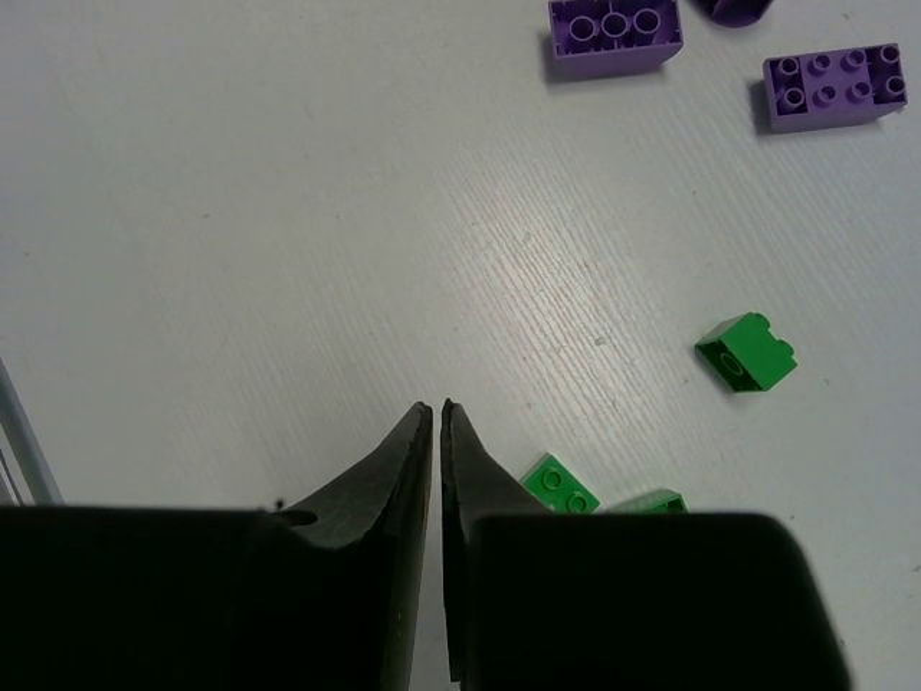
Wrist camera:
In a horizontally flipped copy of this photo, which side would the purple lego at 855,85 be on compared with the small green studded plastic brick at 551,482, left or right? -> left
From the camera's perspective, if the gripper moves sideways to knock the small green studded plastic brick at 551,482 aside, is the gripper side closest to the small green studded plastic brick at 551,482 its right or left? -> right
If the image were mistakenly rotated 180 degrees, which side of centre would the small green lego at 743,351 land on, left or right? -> left
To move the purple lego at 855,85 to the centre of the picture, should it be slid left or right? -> left
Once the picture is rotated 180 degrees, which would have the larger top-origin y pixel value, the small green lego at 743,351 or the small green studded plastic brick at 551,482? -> the small green lego
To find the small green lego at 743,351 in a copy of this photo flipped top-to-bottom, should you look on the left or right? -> right
